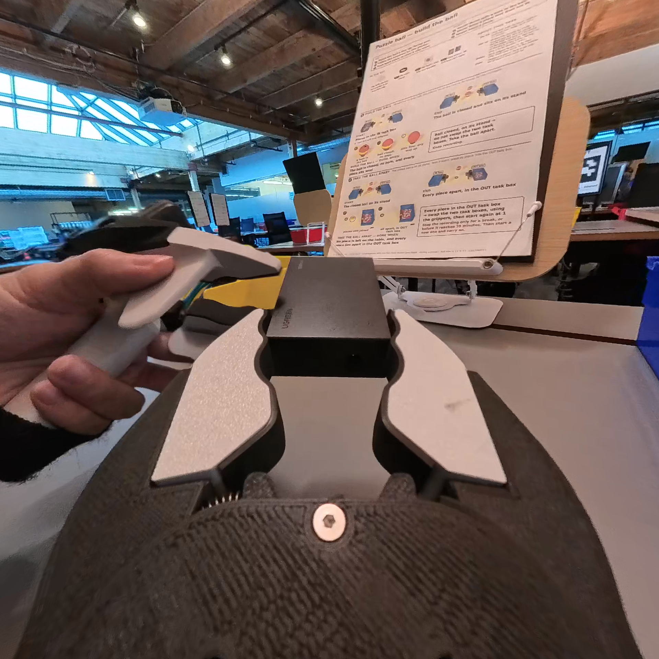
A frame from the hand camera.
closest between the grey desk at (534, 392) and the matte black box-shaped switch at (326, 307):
matte black box-shaped switch
